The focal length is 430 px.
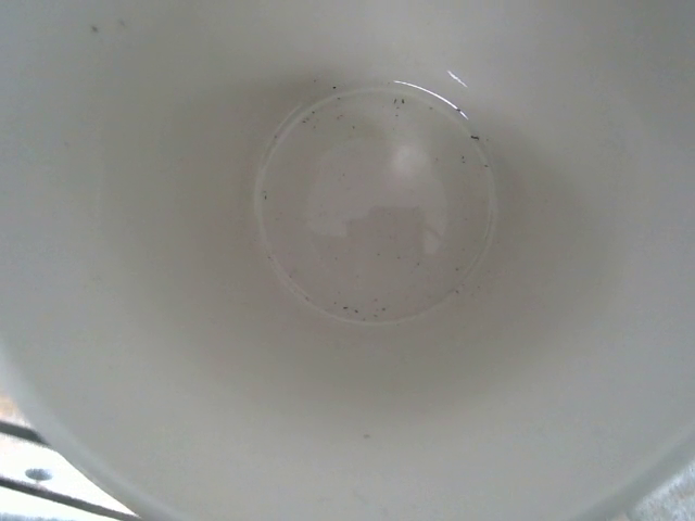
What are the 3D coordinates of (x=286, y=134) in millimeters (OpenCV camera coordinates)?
(-18, -36, 120)

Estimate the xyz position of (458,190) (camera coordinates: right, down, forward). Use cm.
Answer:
(3.0, -2.0, 12.0)

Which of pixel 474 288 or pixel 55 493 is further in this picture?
pixel 55 493

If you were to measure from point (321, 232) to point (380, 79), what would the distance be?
0.046 metres

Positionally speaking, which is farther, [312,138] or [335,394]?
[312,138]

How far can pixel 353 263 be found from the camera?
0.400 feet

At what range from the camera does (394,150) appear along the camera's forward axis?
121 mm

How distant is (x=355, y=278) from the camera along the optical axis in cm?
12.2

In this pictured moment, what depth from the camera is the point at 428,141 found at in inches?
4.74

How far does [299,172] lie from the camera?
0.398 ft

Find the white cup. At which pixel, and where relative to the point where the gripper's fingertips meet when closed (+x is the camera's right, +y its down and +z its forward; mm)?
(369, 262), offset (3, -34, 27)

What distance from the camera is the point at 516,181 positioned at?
0.112m

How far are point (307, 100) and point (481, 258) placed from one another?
0.215 ft

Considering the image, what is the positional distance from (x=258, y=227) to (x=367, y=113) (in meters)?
0.045

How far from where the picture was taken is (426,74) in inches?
4.59

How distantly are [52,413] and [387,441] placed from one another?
0.141 ft

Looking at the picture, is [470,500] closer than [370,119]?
Yes

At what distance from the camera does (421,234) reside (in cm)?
12.1
